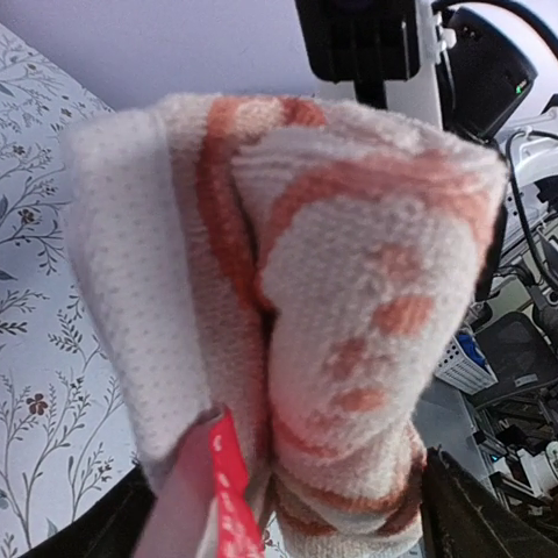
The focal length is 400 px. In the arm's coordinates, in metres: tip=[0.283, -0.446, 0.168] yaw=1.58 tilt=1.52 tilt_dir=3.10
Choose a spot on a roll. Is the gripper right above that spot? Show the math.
Roll: at (324, 291)
Where the gripper would land: below the picture
Offset right in the picture ≈ -0.043 m
Offset up in the picture ≈ -0.017 m, ignoring height (the point only appears above the landing spot because of the viewpoint)
Picture right, in the arm's axes = (cos(yaw), sin(yaw)) = (cos(1.58), sin(1.58)) = (-0.009, 1.000)
Picture up, in the arm's axes = (-sin(yaw), cos(yaw)) = (-1.000, -0.009)
Move = offset right · picture right + offset up · picture up = -0.043 · (-0.009, 1.000) + (-0.017) · (-1.000, -0.009) = (0.017, -0.043) m
Target = tip + move = (0.283, -0.446) + (0.017, -0.043) = (0.300, -0.489) m
Length of the move = √(0.017² + (-0.043)²) = 0.046 m
Lined up (within 0.02 m)? 0.046 ≥ 0.02, so no
